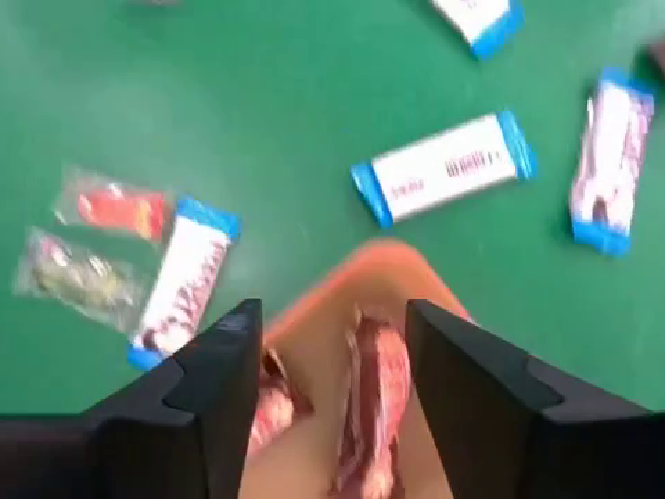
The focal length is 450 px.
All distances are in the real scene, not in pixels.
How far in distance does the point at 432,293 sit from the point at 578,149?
136 mm

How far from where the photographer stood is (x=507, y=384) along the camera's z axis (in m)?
0.07

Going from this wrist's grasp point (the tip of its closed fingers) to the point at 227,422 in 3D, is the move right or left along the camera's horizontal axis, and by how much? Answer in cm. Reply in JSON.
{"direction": "left", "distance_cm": 2.0}

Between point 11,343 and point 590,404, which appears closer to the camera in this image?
point 590,404

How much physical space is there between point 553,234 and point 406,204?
8.3 cm

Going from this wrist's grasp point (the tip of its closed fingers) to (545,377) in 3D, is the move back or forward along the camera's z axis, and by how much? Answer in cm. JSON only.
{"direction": "back", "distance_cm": 3.9}

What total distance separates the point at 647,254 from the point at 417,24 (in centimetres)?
18.0

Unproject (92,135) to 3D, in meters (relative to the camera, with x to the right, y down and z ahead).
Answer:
(-0.140, -0.066, 0.252)

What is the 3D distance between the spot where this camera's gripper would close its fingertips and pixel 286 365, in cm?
13.4

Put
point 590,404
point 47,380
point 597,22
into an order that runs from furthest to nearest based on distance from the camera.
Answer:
point 597,22 → point 47,380 → point 590,404

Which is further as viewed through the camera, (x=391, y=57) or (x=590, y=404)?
(x=391, y=57)

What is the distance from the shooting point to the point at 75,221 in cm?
24.7

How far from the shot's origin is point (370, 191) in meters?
0.24

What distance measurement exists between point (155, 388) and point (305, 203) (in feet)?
0.64

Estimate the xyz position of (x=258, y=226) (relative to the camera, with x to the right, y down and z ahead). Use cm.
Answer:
(-4.2, -1.3, 25.0)

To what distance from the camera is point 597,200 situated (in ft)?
0.80

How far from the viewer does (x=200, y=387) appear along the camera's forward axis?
0.207ft

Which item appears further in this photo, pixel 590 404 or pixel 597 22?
pixel 597 22

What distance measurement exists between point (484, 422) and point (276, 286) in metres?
0.18

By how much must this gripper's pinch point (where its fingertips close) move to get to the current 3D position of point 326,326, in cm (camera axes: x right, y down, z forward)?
(-0.7, 2.1, 12.1)

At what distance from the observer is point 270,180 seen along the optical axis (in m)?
0.25

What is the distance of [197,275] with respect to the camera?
0.781ft

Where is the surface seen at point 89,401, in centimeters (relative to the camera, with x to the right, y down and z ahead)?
(-13.4, 8.4, 23.9)

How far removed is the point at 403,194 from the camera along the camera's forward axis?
0.799 ft

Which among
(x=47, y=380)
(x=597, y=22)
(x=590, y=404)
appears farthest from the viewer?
(x=597, y=22)

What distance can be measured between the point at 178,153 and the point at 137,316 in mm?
94

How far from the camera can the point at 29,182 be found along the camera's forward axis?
249 millimetres
